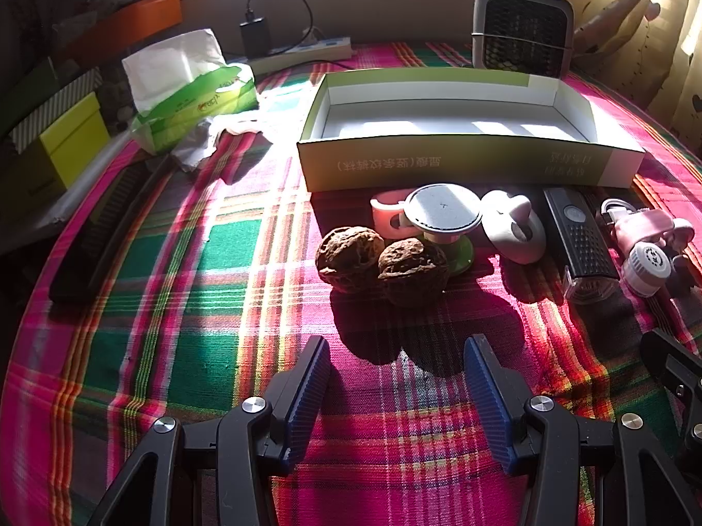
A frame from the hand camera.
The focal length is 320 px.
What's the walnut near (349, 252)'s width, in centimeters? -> The width of the walnut near (349, 252) is 2.7 cm.
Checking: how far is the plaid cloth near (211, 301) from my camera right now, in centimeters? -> From the viewpoint of this photo, the plaid cloth near (211, 301) is 14.2 cm away.
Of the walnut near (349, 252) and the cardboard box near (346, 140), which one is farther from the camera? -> Between the cardboard box near (346, 140) and the walnut near (349, 252), the more distant from the lens is the cardboard box.
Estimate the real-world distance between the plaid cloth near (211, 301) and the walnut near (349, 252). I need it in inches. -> Taking depth into account, the plaid cloth near (211, 301) and the walnut near (349, 252) are 3.1 in apart.
